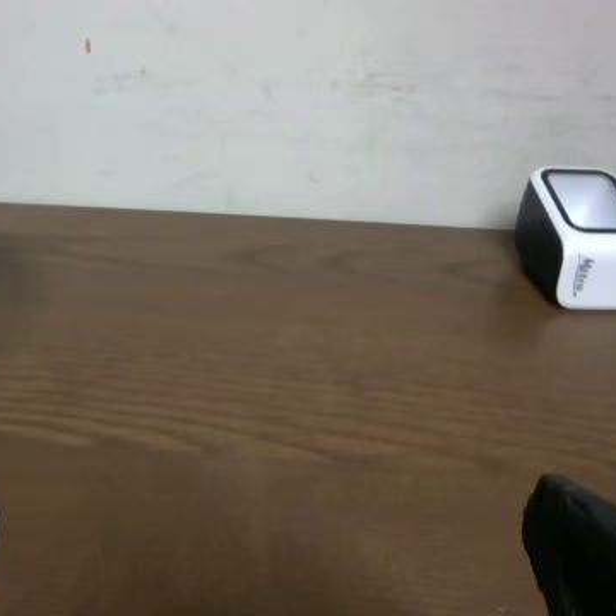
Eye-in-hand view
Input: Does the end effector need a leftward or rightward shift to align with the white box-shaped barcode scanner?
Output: Right.
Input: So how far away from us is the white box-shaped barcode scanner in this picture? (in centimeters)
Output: Approximately 43.9cm.
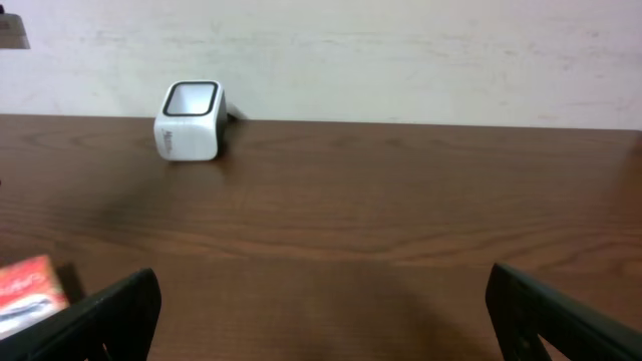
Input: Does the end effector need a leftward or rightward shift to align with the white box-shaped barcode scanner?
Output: Left.
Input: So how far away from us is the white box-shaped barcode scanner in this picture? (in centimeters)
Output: Approximately 44.8cm.
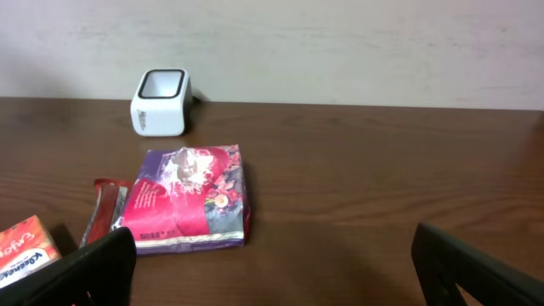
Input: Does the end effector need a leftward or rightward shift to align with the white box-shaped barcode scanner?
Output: Left.
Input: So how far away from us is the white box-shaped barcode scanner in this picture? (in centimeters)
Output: Approximately 45.7cm.
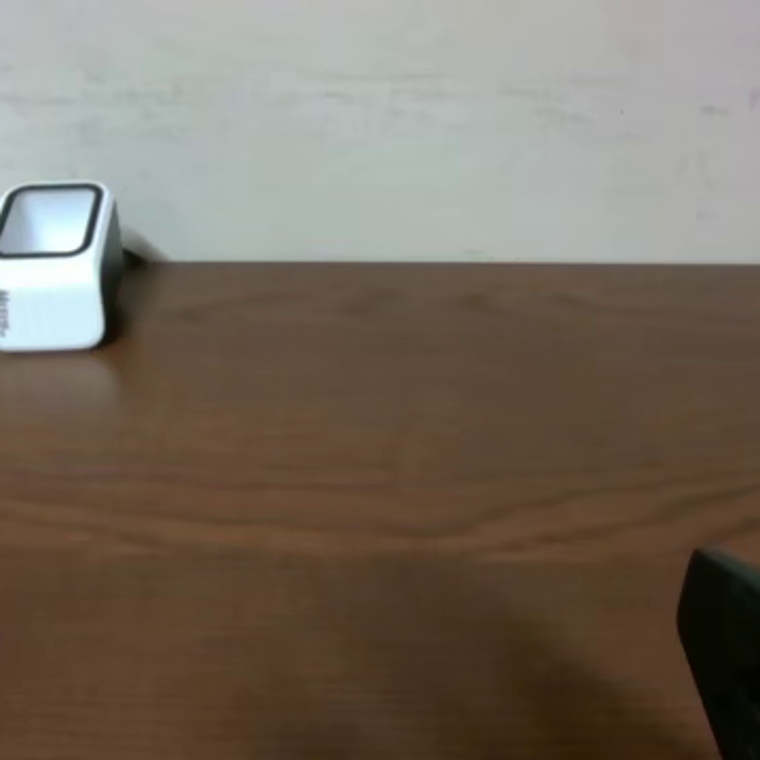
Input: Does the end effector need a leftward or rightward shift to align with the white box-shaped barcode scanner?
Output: Left.
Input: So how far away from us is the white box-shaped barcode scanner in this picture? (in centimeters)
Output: Approximately 45.0cm.
